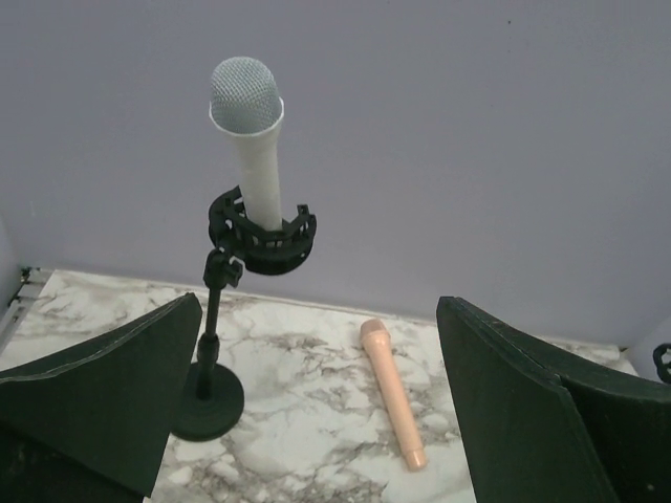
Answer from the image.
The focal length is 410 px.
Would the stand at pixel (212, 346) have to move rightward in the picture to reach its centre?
yes
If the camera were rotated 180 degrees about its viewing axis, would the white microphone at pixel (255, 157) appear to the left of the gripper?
no
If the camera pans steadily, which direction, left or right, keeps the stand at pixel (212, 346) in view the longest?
left
